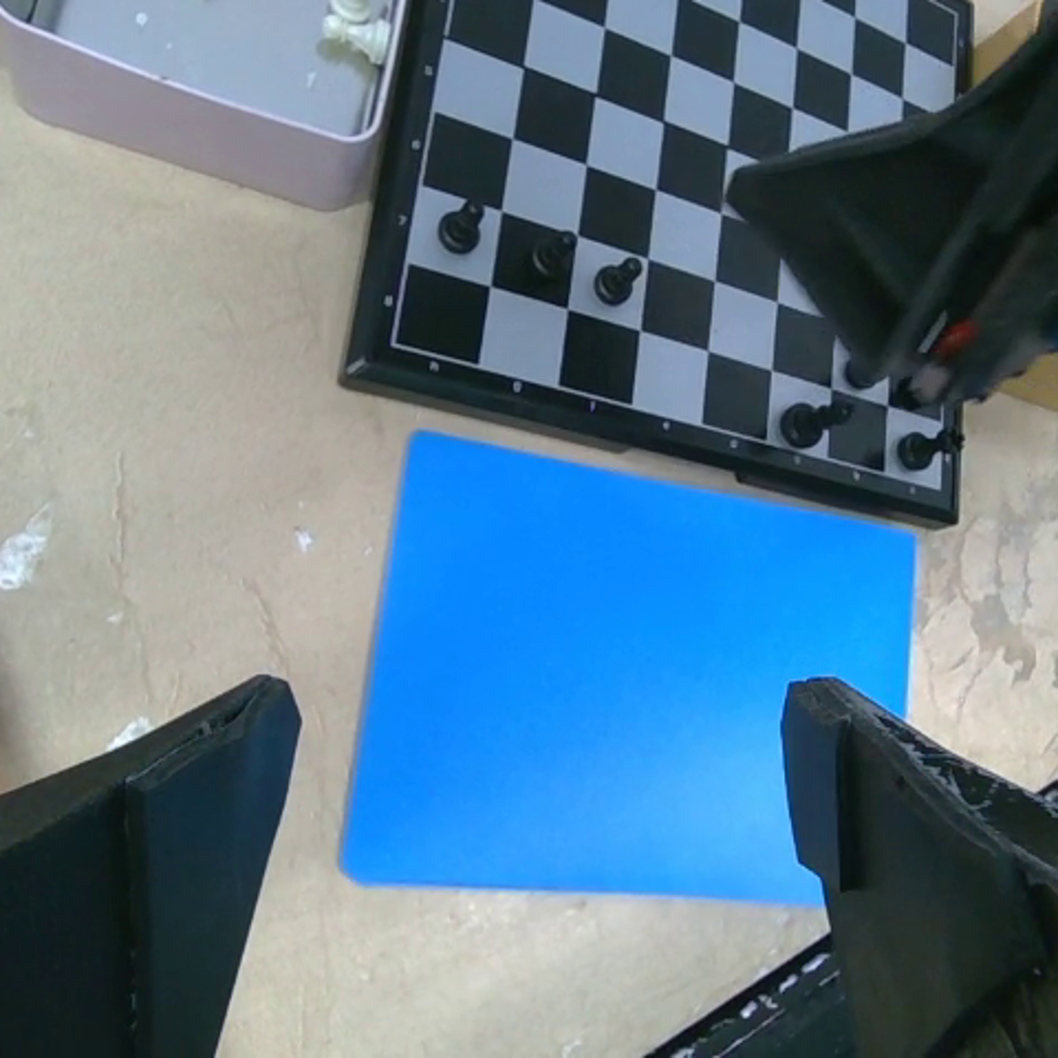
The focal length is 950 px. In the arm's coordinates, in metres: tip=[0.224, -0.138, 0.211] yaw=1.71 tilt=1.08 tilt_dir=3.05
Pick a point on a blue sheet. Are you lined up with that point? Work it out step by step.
Blue sheet: at (616, 605)
Spot straight below the gripper: (341, 716)
Gap right in the image ≈ 0.101 m
Gap up in the image ≈ 0.044 m
Image right, in the arm's axes = (cos(yaw), sin(yaw)) = (cos(1.71), sin(1.71)) = (-0.139, 0.990)
Image up, in the arm's axes = (-sin(yaw), cos(yaw)) = (-0.990, -0.139)
Move = gap right × image right + gap up × image up = 0.101 × (-0.139, 0.990) + 0.044 × (-0.990, -0.139) = (-0.058, 0.094) m
New position = tip + move = (0.224, -0.138) + (-0.058, 0.094) = (0.166, -0.044) m
Distance to move = √((-0.058)² + 0.094²) = 0.110 m
Lined up (within 0.02 m)? 0.110 ≥ 0.02, so no
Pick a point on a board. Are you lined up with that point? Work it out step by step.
Board: at (583, 115)
Spot straight below the gripper: (341, 716)
Gap right in the image ≈ 0.076 m
Gap up in the image ≈ 0.239 m
Image right, in the arm's axes = (cos(yaw), sin(yaw)) = (cos(1.71), sin(1.71)) = (-0.139, 0.990)
Image up, in the arm's axes = (-sin(yaw), cos(yaw)) = (-0.990, -0.139)
Move = gap right × image right + gap up × image up = 0.076 × (-0.139, 0.990) + 0.239 × (-0.990, -0.139) = (-0.247, 0.042) m
New position = tip + move = (0.224, -0.138) + (-0.247, 0.042) = (-0.023, -0.096) m
Distance to move = √((-0.247)² + 0.042²) = 0.251 m
Lined up (within 0.02 m)? 0.251 ≥ 0.02, so no
